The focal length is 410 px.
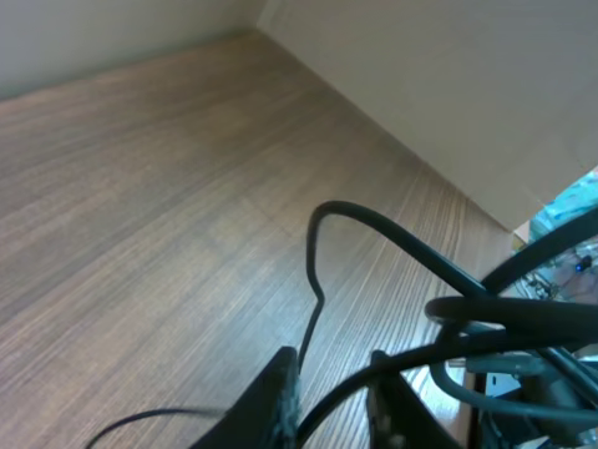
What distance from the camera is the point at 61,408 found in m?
0.359

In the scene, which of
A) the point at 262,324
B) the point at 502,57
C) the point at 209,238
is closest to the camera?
the point at 262,324

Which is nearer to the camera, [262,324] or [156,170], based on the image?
[262,324]

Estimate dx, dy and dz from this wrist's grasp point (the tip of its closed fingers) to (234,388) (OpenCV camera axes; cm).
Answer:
(-7.5, 13.8, 33.6)

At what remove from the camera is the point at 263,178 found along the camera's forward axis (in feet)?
2.133

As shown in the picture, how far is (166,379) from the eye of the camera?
1.338 feet

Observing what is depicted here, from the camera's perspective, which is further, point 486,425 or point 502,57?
point 502,57

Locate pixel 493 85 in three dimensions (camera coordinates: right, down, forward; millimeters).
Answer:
(403, -288, 798)

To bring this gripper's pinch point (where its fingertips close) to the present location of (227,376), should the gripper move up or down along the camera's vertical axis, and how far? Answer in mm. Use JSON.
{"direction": "down", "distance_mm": 127}

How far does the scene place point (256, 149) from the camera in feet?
2.258

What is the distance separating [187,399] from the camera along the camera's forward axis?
1.328ft

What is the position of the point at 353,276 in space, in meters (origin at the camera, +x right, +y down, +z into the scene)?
(0.083, 0.078, 0.610)

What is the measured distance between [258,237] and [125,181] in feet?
0.599

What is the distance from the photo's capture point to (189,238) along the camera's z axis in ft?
1.706

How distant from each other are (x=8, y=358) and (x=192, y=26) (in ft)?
2.052

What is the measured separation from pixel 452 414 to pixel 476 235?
43.5 cm

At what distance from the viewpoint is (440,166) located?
93.7cm

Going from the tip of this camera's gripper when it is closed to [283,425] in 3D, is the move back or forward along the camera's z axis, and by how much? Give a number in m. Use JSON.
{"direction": "back", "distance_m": 0.022}

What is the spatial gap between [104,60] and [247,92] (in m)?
0.242

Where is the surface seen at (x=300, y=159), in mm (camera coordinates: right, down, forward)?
(5, -117, 728)

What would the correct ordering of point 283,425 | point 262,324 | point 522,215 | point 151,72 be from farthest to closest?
1. point 522,215
2. point 151,72
3. point 262,324
4. point 283,425

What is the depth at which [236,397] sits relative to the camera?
426 millimetres

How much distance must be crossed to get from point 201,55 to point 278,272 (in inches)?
18.73

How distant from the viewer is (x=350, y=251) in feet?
2.101

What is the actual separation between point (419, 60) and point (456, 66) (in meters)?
0.080

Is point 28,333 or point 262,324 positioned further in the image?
point 262,324

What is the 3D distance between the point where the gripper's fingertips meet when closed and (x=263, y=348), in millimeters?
396
